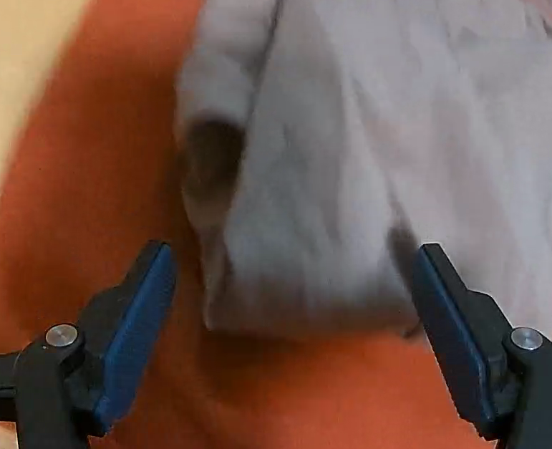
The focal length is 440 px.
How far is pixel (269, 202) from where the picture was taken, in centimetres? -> I'd estimate 12 centimetres.
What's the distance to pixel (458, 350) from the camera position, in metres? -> 0.08 metres.
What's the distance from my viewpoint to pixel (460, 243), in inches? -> Somewhere near 5 inches.
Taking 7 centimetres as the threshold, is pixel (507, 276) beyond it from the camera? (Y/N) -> Y
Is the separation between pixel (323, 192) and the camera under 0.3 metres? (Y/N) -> Y
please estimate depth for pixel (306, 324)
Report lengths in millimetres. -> Roughly 119 millimetres.
